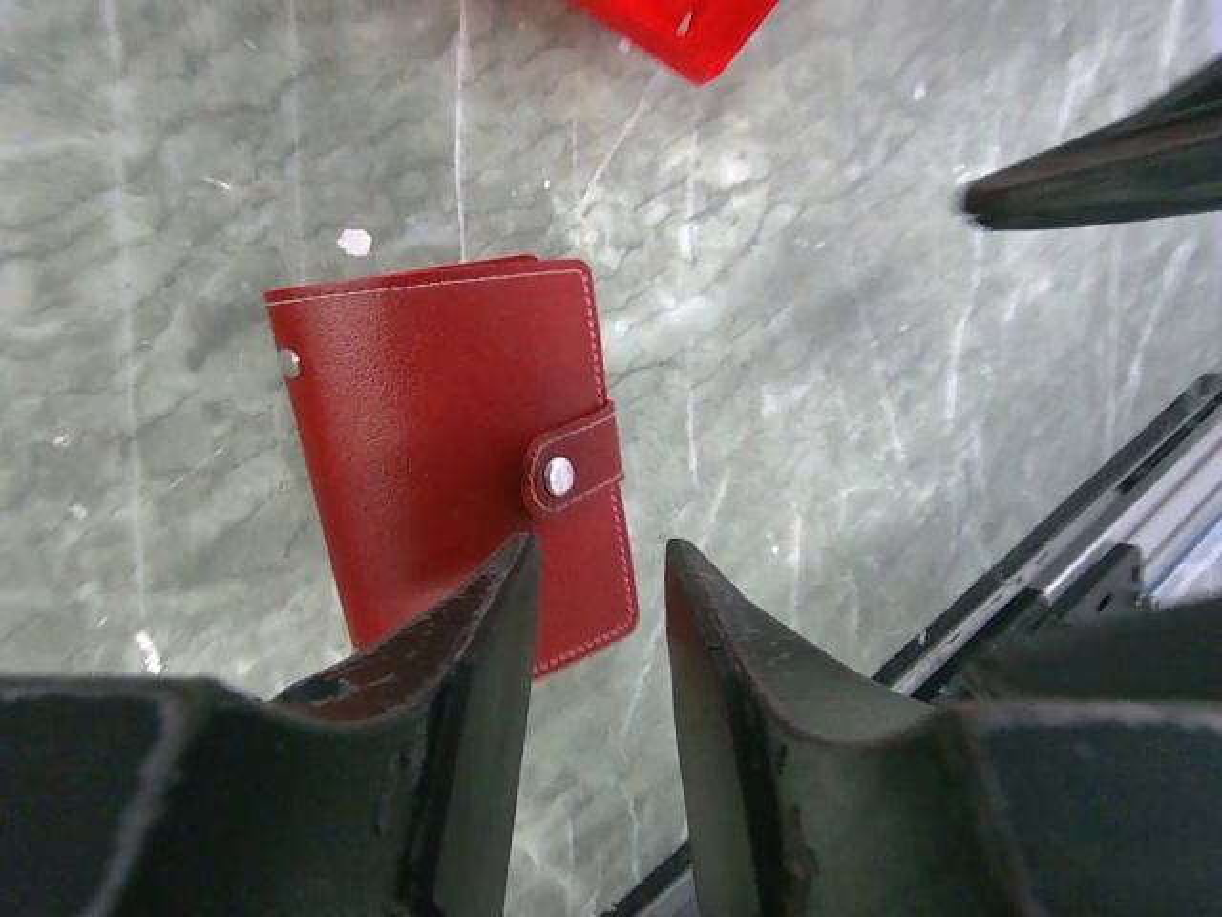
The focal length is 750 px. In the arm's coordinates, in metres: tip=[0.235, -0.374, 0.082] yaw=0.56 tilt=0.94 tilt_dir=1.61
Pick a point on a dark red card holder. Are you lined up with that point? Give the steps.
Dark red card holder: at (455, 411)
Where the gripper would land if lowered straight down: (517, 526)
Offset right in the picture ≈ -0.017 m
Offset up in the picture ≈ 0.028 m
Picture right, in the arm's axes = (cos(yaw), sin(yaw)) = (cos(0.56), sin(0.56)) = (0.847, 0.531)
Picture up, in the arm's axes = (-sin(yaw), cos(yaw)) = (-0.531, 0.847)
Move = offset right · picture right + offset up · picture up = -0.017 · (0.847, 0.531) + 0.028 · (-0.531, 0.847) = (-0.029, 0.015) m
New position = tip + move = (0.235, -0.374) + (-0.029, 0.015) = (0.206, -0.359) m
Length of the move = √((-0.029)² + 0.015²) = 0.033 m
Lined up (within 0.02 m)? 0.033 ≥ 0.02, so no
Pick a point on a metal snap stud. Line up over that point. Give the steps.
Metal snap stud: at (558, 472)
Where the gripper would land if lowered straight down: (517, 526)
Offset right in the picture ≈ 0.008 m
Offset up in the picture ≈ 0.013 m
Picture right, in the arm's axes = (cos(yaw), sin(yaw)) = (cos(0.56), sin(0.56)) = (0.847, 0.531)
Picture up, in the arm's axes = (-sin(yaw), cos(yaw)) = (-0.531, 0.847)
Move = offset right · picture right + offset up · picture up = 0.008 · (0.847, 0.531) + 0.013 · (-0.531, 0.847) = (0.000, 0.015) m
New position = tip + move = (0.235, -0.374) + (0.000, 0.015) = (0.235, -0.359) m
Length of the move = √(0.000² + 0.015²) = 0.015 m
Already lined up (within 0.02 m)? 0.015 < 0.02, so yes
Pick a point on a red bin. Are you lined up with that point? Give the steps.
Red bin: at (694, 37)
Where the gripper would land if lowered straight down: (517, 526)
Offset right in the picture ≈ 0.039 m
Offset up in the picture ≈ 0.119 m
Picture right, in the arm's axes = (cos(yaw), sin(yaw)) = (cos(0.56), sin(0.56)) = (0.847, 0.531)
Picture up, in the arm's axes = (-sin(yaw), cos(yaw)) = (-0.531, 0.847)
Move = offset right · picture right + offset up · picture up = 0.039 · (0.847, 0.531) + 0.119 · (-0.531, 0.847) = (-0.030, 0.122) m
New position = tip + move = (0.235, -0.374) + (-0.030, 0.122) = (0.205, -0.252) m
Length of the move = √((-0.030)² + 0.122²) = 0.126 m
Lined up (within 0.02 m)? 0.126 ≥ 0.02, so no
